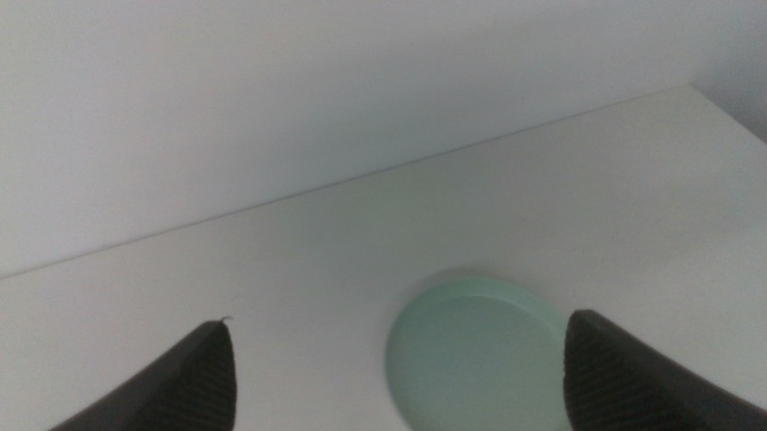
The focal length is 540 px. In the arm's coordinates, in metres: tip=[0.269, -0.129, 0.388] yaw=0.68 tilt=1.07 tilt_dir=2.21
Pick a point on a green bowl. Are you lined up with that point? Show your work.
Green bowl: at (472, 347)
Where the gripper would land if lowered straight down: below the picture
Gap right in the picture: about 0.104 m
Gap up in the picture: about 0.190 m
Picture right, in the arm's axes = (cos(yaw), sin(yaw)) = (cos(0.68), sin(0.68)) = (0.778, 0.629)
Picture up, in the arm's axes = (-sin(yaw), cos(yaw)) = (-0.629, 0.778)
Move = gap right * picture right + gap up * picture up = 0.104 * (0.778, 0.629) + 0.190 * (-0.629, 0.778) = (-0.039, 0.213) m
Target = tip + move = (0.269, -0.129) + (-0.039, 0.213) = (0.230, 0.084) m
Length of the move = sqrt((-0.039)^2 + 0.213^2) = 0.217 m
Lined up (within 0.02 m)? 0.217 >= 0.02, so no
